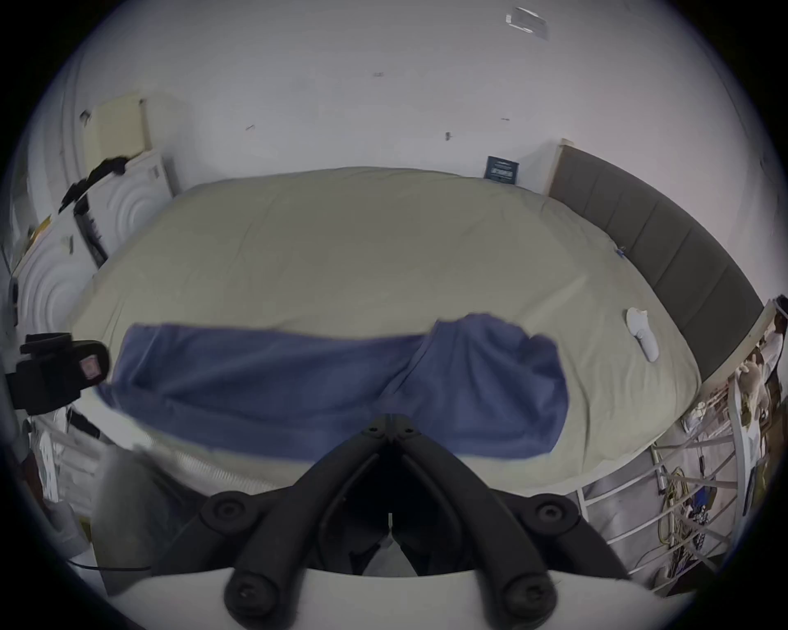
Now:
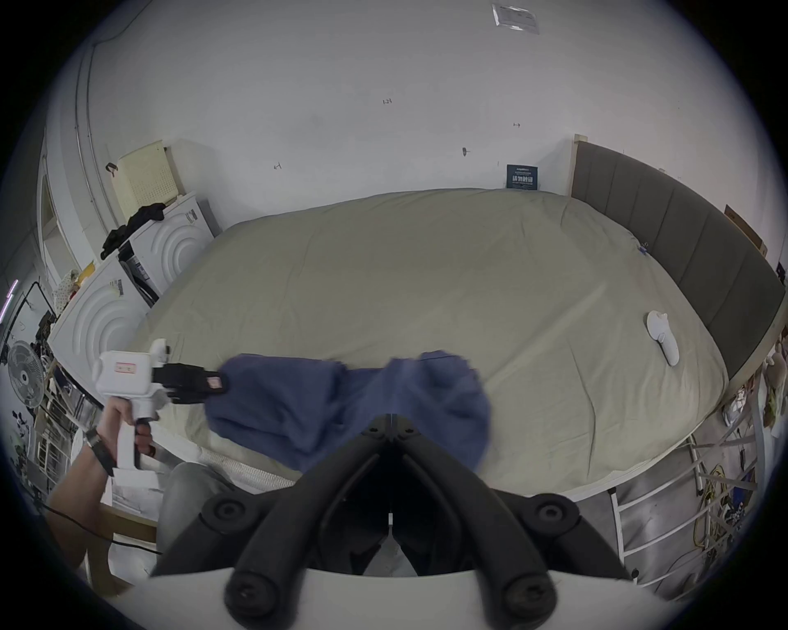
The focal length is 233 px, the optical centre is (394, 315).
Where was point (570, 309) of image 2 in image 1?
[553, 295]
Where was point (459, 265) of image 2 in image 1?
[437, 238]
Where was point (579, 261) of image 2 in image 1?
[558, 252]
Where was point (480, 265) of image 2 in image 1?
[460, 240]
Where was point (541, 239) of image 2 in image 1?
[521, 226]
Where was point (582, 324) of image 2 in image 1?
[566, 310]
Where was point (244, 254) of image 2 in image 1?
[200, 214]
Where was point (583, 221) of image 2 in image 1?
[560, 218]
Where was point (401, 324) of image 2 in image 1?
[373, 290]
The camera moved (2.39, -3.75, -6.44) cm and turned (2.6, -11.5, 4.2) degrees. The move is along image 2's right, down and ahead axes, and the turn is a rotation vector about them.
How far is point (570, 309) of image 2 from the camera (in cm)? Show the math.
Same point in image 1: (553, 295)
Lens distortion: too large to triangulate
Depth by eye ~ 38.0 cm
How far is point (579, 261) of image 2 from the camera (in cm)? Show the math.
Same point in image 1: (558, 252)
Lens distortion: too large to triangulate
Depth by eye ~ 47.0 cm
